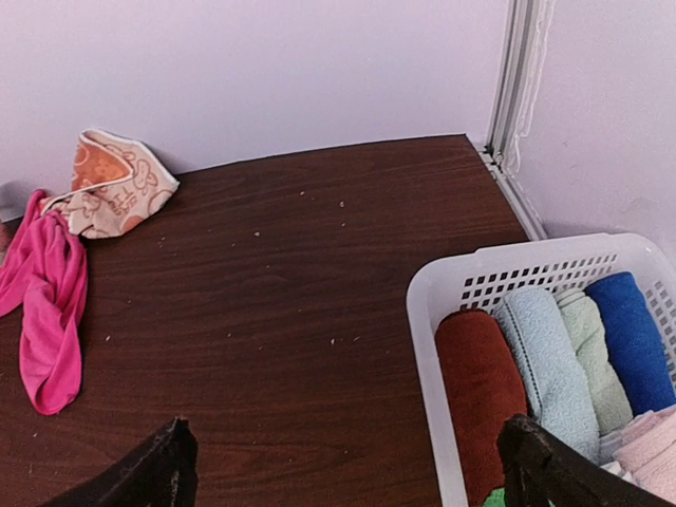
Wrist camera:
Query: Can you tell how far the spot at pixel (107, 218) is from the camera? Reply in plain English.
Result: It's roughly 44 cm from the lens.
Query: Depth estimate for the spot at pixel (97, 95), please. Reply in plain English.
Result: I'd estimate 40 cm.
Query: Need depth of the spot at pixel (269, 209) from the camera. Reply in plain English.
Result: The camera is 46 cm from the spot at pixel (269, 209).
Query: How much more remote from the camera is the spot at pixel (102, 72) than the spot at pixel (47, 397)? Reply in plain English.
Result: My estimate is 9 cm.
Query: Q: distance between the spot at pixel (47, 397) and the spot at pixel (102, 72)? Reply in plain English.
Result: Around 43 cm.
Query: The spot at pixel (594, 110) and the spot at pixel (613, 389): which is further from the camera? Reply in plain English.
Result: Probably the spot at pixel (594, 110).
